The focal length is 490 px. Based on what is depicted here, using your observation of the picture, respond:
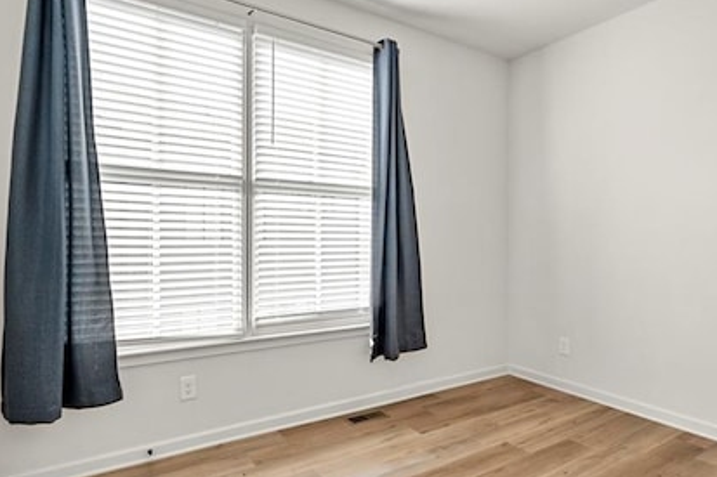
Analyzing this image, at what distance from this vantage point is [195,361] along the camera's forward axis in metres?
2.70

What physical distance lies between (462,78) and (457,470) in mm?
2812

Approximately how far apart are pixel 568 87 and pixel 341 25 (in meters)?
1.74

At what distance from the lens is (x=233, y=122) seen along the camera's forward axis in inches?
110

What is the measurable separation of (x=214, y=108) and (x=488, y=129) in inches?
86.9

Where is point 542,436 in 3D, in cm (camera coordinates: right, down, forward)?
(108, 116, 273)

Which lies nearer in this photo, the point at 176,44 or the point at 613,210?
the point at 176,44

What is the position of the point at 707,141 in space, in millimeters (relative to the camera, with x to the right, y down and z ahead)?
(2055, -570, 2698)

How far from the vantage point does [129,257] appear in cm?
251

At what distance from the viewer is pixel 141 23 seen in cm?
257

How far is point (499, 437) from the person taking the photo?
8.97 ft

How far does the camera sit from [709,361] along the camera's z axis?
2.68 meters

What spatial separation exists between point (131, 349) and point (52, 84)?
1279mm

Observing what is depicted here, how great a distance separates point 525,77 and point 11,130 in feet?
11.3

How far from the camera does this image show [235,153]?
2794 mm

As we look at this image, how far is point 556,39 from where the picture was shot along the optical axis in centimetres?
360

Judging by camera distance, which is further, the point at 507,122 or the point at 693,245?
the point at 507,122

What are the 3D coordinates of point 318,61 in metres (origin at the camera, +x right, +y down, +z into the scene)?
(-0.24, -1.11, 3.10)

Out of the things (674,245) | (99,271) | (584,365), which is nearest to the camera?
(99,271)

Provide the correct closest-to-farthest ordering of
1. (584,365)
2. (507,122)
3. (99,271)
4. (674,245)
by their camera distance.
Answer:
1. (99,271)
2. (674,245)
3. (584,365)
4. (507,122)

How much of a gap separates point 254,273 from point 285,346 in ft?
1.62

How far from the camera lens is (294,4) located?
3006 millimetres

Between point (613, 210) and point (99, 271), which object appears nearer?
point (99, 271)
